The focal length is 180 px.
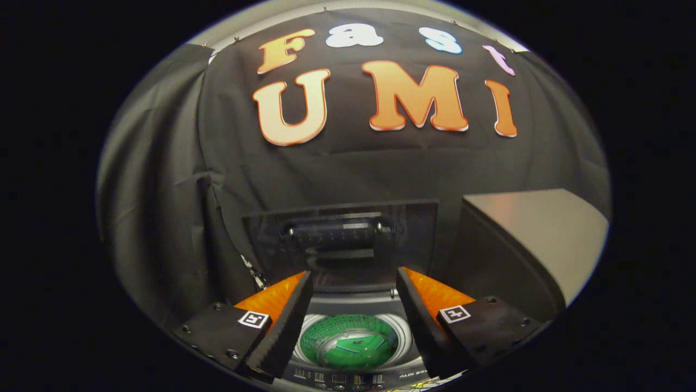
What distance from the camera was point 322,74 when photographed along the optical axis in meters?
0.458

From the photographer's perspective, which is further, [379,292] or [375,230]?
[379,292]

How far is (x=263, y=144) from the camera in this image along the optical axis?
585mm

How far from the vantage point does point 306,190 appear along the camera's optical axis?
63.0 cm

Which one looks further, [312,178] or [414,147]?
[312,178]

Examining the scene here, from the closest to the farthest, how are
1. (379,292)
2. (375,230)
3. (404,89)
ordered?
(375,230), (379,292), (404,89)

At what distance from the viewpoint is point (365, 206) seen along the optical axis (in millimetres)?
278

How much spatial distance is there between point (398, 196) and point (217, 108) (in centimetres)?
88.9

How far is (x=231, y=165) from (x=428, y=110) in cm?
78.2

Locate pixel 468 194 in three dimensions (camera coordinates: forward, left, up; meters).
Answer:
(0.558, -0.426, 0.036)

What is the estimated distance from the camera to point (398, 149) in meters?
0.534

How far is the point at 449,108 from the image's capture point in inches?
17.70

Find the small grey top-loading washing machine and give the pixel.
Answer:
(350, 362)

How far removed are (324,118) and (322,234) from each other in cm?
44.9

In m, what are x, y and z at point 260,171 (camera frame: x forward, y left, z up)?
(0.628, 0.362, 0.142)

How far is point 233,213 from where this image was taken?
65.5cm

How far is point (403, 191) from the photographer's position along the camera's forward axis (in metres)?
0.587

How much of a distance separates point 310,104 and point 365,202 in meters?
0.438
